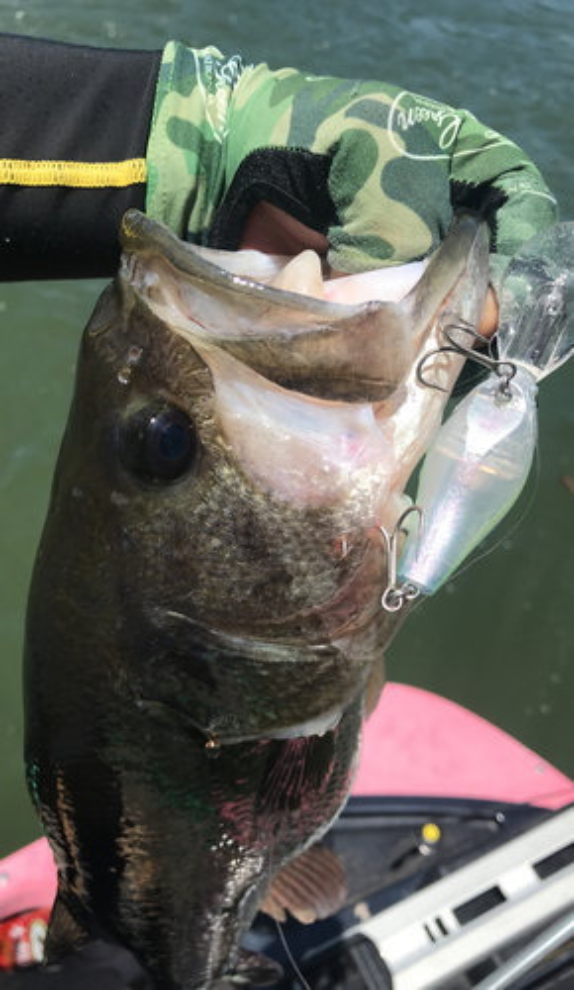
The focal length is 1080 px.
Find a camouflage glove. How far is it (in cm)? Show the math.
Position in the image: (329, 161)
Endpoints: (151, 129), (555, 204)
Apparent size = √((555 - 151)² + (204 - 129)²) = 411 px
Real size ≈ 15.0 cm
Distance from the camera = focal length × real size / apparent size = 1080 × 15.0 / 411 = 39.4 cm
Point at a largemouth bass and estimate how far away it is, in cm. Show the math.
Position in the image: (222, 587)
Endpoints: (145, 967), (299, 260)
Apparent size = √((299 - 145)² + (967 - 260)²) = 724 px
Real size ≈ 21.3 cm
Distance from the camera = focal length × real size / apparent size = 1080 × 21.3 / 724 = 31.8 cm
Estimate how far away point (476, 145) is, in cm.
40.1
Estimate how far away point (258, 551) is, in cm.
30.6
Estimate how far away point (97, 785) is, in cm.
36.3
